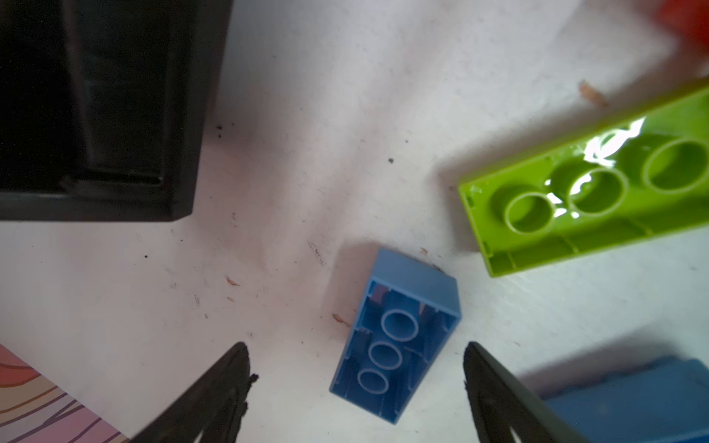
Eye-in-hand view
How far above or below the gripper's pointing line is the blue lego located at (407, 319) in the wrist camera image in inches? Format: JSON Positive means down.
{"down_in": -0.6}
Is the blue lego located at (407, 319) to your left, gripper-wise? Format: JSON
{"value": false}
